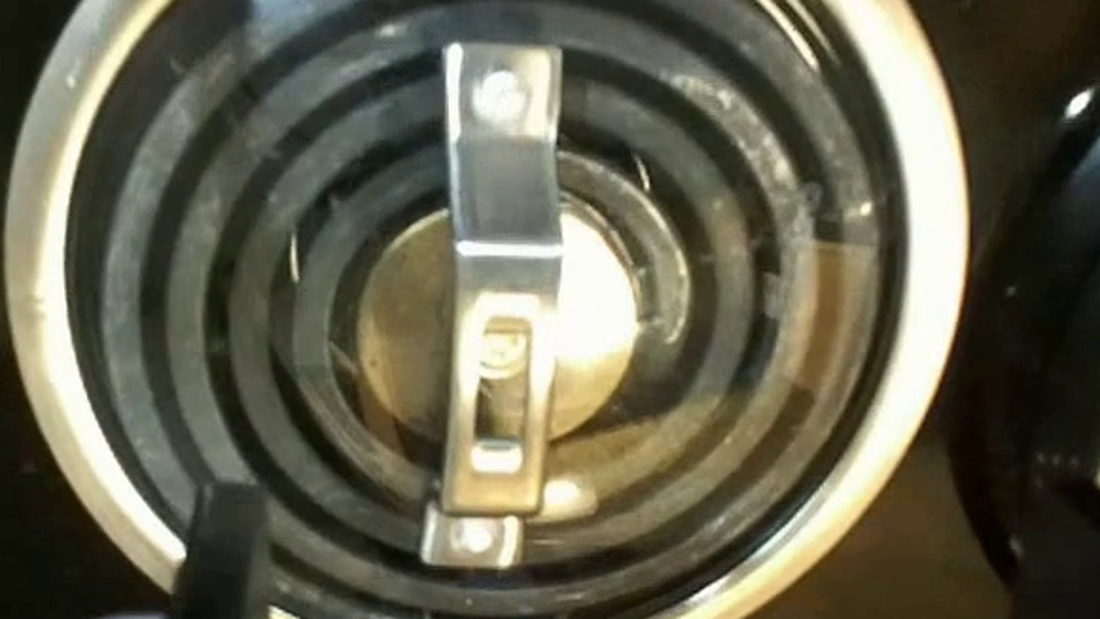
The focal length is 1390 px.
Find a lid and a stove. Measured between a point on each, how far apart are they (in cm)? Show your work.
Lid: pixel (487, 229), depth ≈ 24.2 cm
Stove: pixel (421, 120), depth ≈ 25.6 cm
Offset in the image plane ≈ 2.5 cm
Depth offset = 25.6 - 24.2 = 1.4 cm
Total distance = √(offset in the image plane² + depth offset²) = √(2.5² + 1.4²) = 2.9 cm
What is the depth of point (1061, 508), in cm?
15.2
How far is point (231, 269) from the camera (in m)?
0.266
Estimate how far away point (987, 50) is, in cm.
27.0
